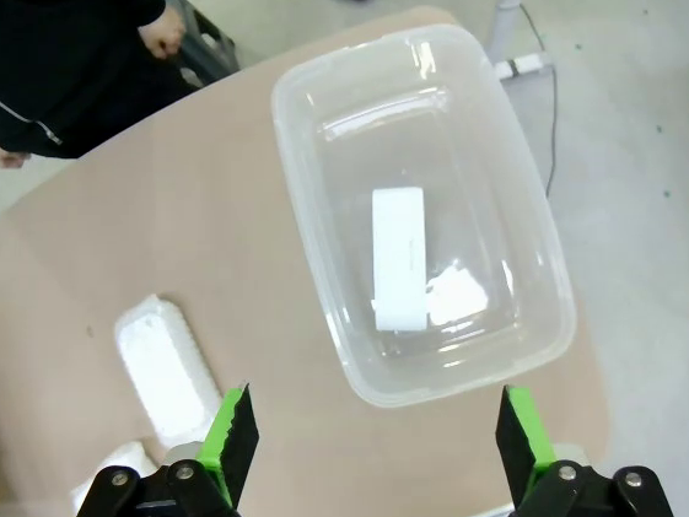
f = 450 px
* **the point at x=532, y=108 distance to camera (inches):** 47
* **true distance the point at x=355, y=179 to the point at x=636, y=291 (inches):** 40
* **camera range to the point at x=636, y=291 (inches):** 42
